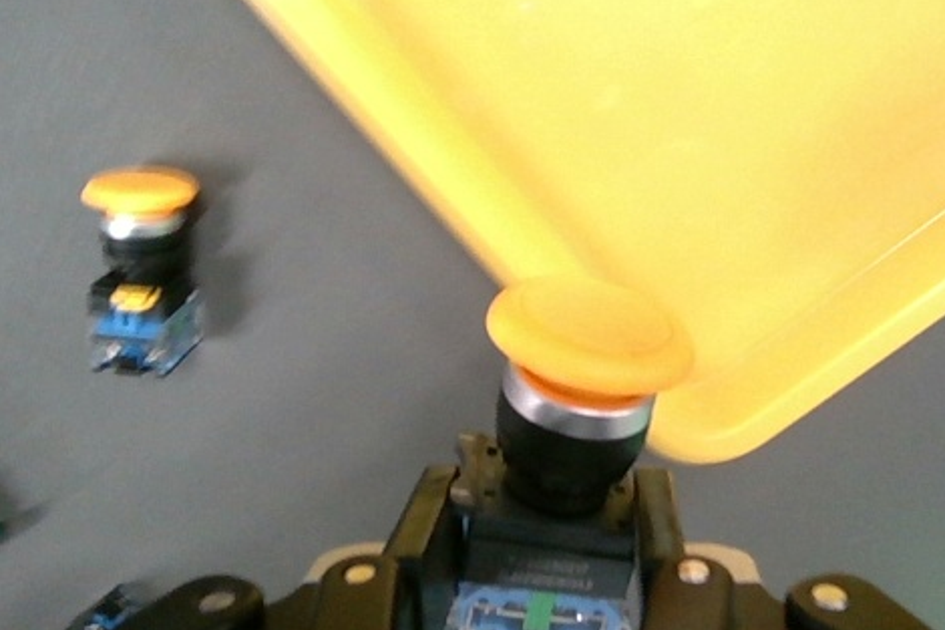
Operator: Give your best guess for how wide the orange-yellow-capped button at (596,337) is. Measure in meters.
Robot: 0.04
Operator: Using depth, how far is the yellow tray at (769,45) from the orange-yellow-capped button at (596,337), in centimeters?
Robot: 22
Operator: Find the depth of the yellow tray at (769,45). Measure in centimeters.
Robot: 32
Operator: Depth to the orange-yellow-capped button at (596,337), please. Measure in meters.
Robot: 0.14
